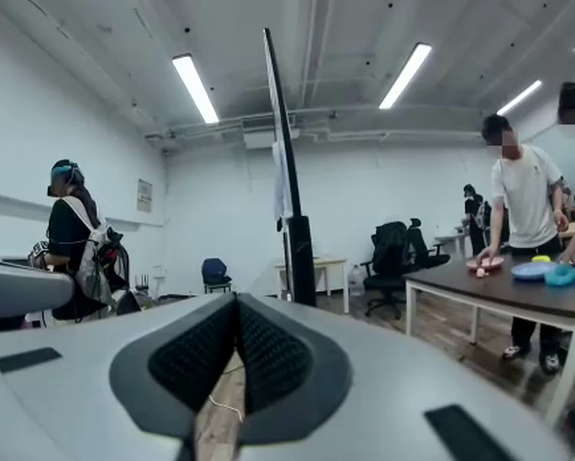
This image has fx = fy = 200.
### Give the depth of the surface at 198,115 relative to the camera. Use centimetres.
Roughly 278.7 centimetres.

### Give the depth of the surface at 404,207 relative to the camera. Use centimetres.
Roughly 359.1 centimetres.

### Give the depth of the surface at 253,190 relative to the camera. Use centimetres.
Roughly 354.1 centimetres.

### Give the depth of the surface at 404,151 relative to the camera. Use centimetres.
Roughly 362.3 centimetres.

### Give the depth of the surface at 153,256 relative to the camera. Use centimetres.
Roughly 302.5 centimetres.

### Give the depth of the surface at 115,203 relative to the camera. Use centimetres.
Roughly 211.1 centimetres.

